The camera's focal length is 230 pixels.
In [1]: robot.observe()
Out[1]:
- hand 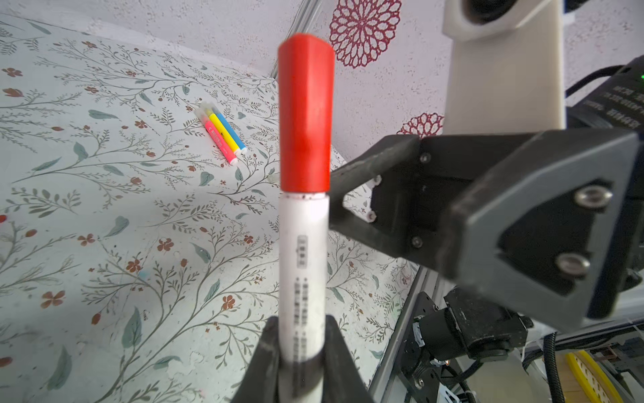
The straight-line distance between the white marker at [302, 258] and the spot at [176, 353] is 0.219 meters.
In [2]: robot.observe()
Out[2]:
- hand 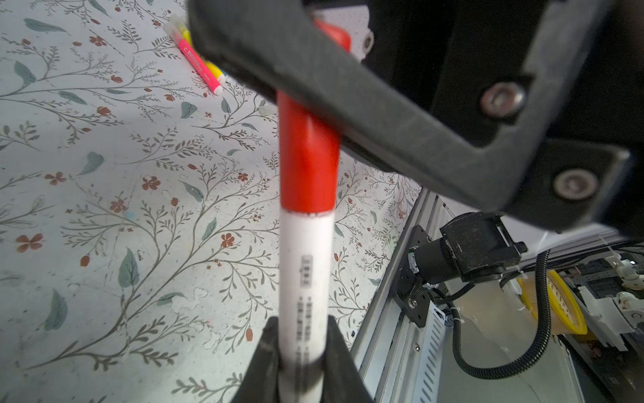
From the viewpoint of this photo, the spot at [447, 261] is 0.348 meters away.
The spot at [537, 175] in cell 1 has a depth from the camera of 0.061 meters.
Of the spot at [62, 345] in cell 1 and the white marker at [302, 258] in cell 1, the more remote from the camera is the spot at [62, 345] in cell 1.
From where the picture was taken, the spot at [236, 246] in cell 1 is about 0.312 meters away.
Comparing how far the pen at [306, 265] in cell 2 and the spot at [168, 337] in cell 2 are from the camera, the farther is the spot at [168, 337] in cell 2.
